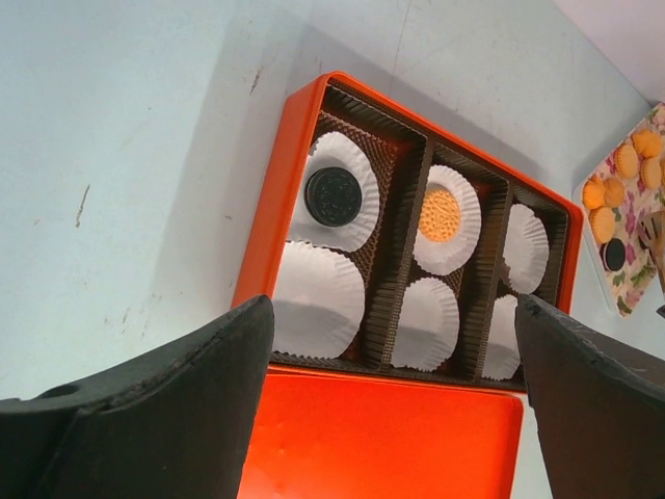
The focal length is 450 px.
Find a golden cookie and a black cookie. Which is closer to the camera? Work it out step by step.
Golden cookie: at (439, 215), depth ≈ 40.9 cm
Black cookie: at (333, 197), depth ≈ 34.4 cm
Compare the depths: 34.4 < 40.9
Answer: black cookie
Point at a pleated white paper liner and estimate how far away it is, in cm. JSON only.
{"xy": [317, 299], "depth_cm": 34.3}
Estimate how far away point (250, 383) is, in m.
0.12
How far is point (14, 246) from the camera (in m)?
0.24
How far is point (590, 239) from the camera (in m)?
0.57
